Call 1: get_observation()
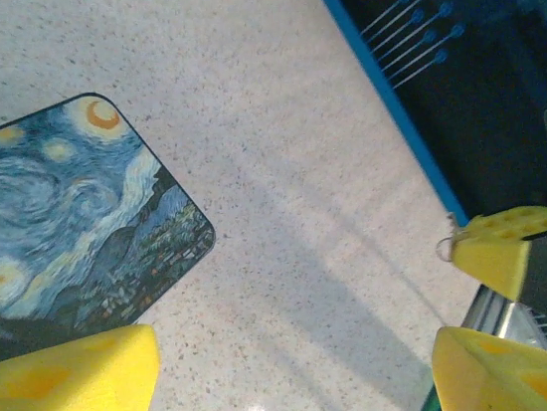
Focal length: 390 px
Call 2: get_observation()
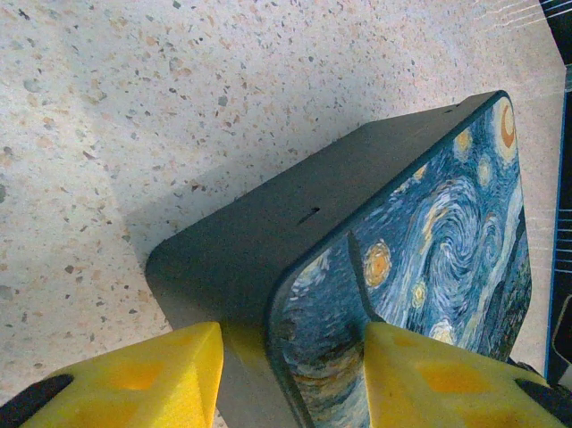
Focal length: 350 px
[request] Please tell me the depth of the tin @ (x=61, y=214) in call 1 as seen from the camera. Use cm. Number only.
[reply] 21.6
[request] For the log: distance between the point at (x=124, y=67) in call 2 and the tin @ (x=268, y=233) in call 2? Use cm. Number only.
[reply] 8.0
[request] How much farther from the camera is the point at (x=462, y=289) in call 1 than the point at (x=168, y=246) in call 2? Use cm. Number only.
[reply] 45.5
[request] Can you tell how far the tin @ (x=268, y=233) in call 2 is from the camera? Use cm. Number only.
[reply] 9.9
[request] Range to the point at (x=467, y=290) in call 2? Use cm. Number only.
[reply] 13.6
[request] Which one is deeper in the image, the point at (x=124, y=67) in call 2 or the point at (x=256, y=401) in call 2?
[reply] point at (x=124, y=67) in call 2
